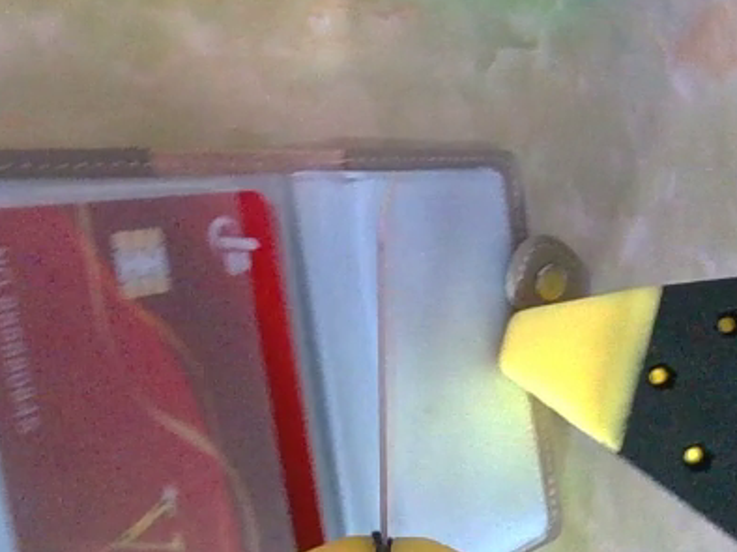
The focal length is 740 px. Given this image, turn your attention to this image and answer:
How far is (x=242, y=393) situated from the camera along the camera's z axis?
0.131 m

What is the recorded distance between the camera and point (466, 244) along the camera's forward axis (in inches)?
7.07

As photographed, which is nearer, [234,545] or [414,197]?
[234,545]

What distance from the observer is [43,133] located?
125 millimetres

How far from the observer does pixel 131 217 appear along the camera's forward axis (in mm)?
122

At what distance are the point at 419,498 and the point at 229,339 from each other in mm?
58

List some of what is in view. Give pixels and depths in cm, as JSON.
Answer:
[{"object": "red card", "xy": [135, 420], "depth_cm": 11.8}]

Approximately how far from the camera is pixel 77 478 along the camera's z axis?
0.111 m

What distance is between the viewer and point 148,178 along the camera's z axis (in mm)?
132

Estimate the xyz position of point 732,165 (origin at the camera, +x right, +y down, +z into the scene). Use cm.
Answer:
(14.5, -4.4, 29.2)

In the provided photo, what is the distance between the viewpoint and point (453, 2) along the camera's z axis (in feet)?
0.638

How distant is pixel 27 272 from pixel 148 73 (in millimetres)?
47

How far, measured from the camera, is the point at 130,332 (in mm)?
119

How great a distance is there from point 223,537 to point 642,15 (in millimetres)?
224

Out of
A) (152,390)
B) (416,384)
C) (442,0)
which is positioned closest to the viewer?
(152,390)

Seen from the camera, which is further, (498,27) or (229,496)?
(498,27)

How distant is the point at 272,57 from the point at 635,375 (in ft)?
0.330

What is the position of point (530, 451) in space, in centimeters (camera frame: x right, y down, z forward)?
(4.2, 4.6, 19.0)
